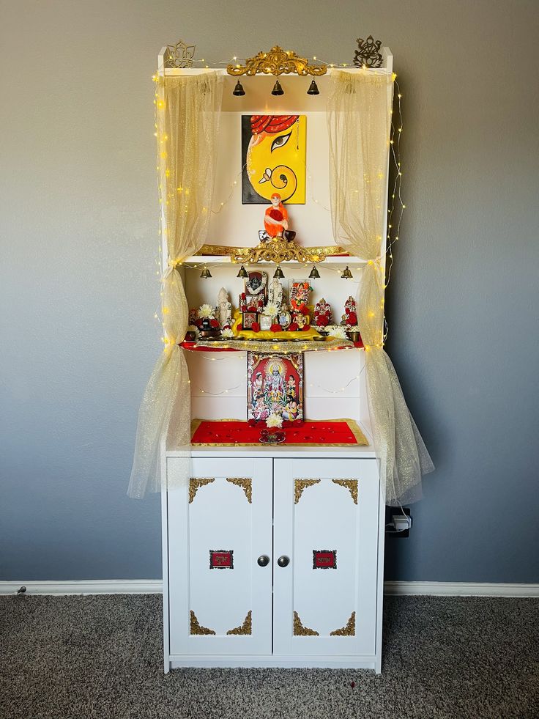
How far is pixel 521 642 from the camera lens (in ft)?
7.49

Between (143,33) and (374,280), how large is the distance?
1.52 m

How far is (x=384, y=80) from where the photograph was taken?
2.01 m

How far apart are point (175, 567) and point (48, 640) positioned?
28.9 inches

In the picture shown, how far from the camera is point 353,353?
2.49m

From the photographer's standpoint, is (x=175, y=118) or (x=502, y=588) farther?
(x=502, y=588)

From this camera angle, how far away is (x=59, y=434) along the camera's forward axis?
257cm

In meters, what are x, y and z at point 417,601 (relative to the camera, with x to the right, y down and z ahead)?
(0.72, 1.18, 2.57)

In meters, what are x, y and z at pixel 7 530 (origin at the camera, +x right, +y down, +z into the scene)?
(-1.29, 0.84, 2.60)

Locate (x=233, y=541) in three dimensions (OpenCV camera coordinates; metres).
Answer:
(-0.14, 0.71, 2.06)

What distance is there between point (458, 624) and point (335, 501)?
96 cm

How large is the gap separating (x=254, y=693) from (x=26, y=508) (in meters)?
1.39

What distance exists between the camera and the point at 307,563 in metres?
2.06

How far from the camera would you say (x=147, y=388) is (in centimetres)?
205

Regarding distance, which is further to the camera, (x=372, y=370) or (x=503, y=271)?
(x=503, y=271)

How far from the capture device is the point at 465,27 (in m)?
2.33

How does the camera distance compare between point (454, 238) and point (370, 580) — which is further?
point (454, 238)

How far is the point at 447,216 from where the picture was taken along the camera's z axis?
8.01 ft

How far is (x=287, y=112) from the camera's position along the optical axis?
2.34 metres

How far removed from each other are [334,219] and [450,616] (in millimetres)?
1884

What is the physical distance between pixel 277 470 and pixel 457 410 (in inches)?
40.6
